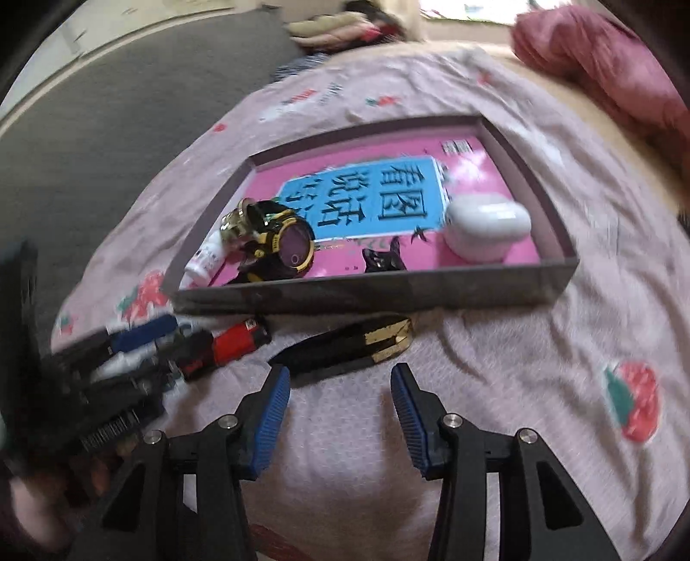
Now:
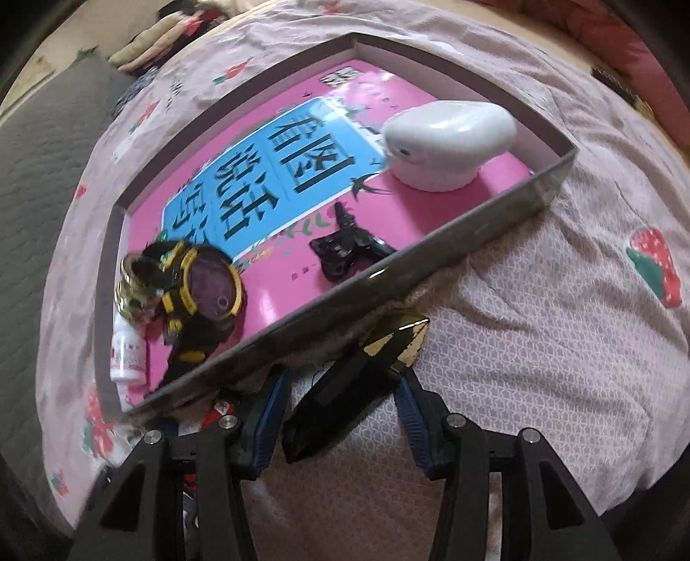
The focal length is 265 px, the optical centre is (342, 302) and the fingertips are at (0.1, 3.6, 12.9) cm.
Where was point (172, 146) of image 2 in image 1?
[313, 139]
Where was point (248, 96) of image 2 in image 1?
[385, 130]
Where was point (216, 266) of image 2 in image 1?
[304, 237]
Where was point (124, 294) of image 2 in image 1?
[232, 221]
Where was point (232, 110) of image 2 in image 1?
[369, 135]
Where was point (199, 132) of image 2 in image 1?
[337, 140]
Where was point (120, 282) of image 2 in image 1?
[231, 212]
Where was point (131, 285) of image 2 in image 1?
[241, 218]
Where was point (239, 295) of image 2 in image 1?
[307, 262]
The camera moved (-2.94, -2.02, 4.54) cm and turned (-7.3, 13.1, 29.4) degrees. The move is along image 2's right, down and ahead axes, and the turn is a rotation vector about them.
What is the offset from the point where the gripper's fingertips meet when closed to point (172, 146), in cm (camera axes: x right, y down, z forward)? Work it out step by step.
In image 1: (313, 139)
Lens distortion: too large to triangulate
Depth ~ 18.7 cm
Right of the camera ~ -16.7 cm
Down from the camera ~ -15.4 cm
Offset = (right, down, depth) - fingertips = (-16.7, -15.4, 18.7) - (0.1, 3.6, 12.9) = (-16.8, -19.0, 5.8) cm
Between the fingers? no
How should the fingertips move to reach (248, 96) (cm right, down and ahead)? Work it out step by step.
In image 1: (385, 130)
Lens distortion: too large to triangulate
Depth ~ 17.9 cm
Right of the camera ~ -8.7 cm
Down from the camera ~ -19.1 cm
Offset = (right, down, depth) - fingertips = (-8.7, -19.1, 17.9) - (0.1, 3.6, 12.9) = (-8.8, -22.7, 5.0) cm
Between the fingers? no
